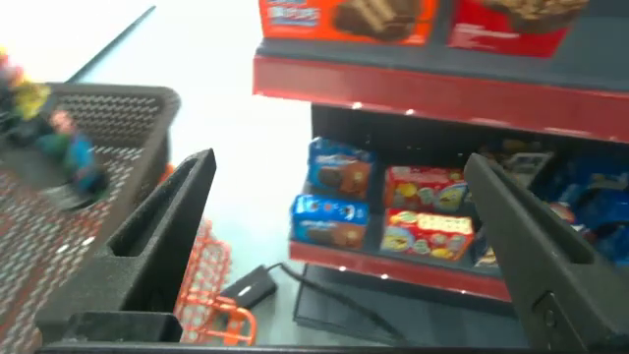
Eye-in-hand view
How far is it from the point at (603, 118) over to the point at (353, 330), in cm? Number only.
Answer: 80.8
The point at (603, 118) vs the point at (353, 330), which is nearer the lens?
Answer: point at (603, 118)
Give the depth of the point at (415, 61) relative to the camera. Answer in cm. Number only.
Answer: 30.1
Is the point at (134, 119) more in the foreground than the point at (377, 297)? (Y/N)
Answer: Y
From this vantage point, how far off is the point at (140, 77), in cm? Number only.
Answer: 186.0
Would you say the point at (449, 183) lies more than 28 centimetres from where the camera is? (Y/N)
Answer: Y
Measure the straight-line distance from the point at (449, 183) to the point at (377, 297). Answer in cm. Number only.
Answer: 49.8
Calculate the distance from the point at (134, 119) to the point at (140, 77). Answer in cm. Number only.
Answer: 174.8
